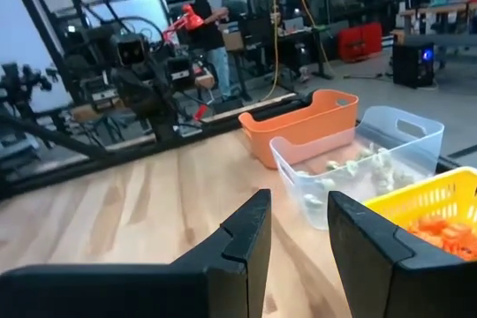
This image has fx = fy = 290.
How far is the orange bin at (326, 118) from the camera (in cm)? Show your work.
Actual size: about 19.1 cm
Edge pixels: (250, 143), (357, 110)
Size in the image = sqrt((357 - 250)^2 + (143 - 110)^2) = 112 px
Depth = focal length * actual size / size in the image = 290 * 19.1 / 112 = 49.5 cm
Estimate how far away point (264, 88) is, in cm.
441.2
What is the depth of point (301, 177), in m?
0.30
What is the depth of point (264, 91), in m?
4.30
